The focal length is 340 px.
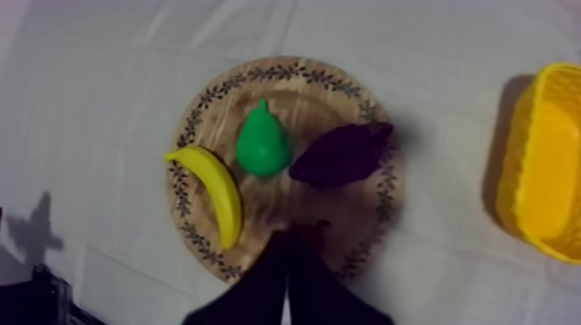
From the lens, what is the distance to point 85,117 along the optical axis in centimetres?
48.5

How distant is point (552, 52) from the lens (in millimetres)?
381

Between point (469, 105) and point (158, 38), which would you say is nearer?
point (469, 105)

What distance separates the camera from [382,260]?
0.390 metres

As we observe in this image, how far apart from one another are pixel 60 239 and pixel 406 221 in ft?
1.863

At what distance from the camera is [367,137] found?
1.169ft

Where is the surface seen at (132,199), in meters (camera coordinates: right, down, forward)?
(-0.249, 0.053, 0.454)

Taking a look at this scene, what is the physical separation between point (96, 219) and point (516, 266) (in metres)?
0.623

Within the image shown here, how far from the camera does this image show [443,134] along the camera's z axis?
1.298 ft

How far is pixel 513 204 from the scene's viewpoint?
0.289 metres

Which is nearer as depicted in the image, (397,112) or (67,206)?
(397,112)

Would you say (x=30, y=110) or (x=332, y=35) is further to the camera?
(x=30, y=110)

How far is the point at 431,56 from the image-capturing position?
0.408 metres

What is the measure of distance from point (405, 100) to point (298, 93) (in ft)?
0.446

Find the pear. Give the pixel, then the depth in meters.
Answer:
(263, 142), 0.379 meters

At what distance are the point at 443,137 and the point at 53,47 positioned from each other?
0.728 meters

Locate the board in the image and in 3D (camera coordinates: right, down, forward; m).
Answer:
(285, 82), at (-0.019, -0.105, 0.425)

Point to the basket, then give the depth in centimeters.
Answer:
[545,186], 36.6 centimeters

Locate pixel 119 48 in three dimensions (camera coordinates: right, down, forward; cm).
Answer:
(-30.7, -19.6, 48.8)

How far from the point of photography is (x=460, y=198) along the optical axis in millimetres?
385
